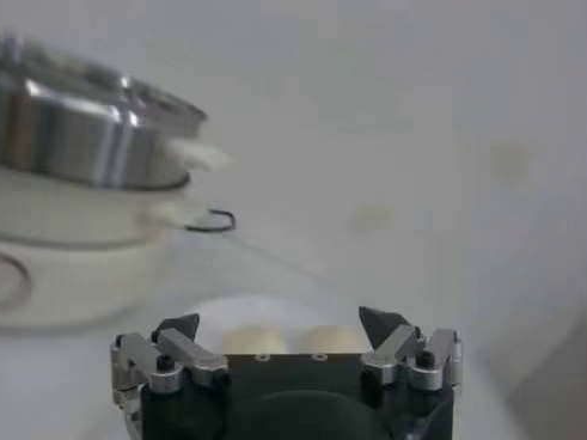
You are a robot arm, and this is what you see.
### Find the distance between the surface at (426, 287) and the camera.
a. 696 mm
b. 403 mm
a

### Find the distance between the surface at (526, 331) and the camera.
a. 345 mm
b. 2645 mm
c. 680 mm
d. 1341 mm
c

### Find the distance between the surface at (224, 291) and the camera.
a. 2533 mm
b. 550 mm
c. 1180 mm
b

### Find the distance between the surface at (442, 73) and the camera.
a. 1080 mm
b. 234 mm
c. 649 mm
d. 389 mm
c

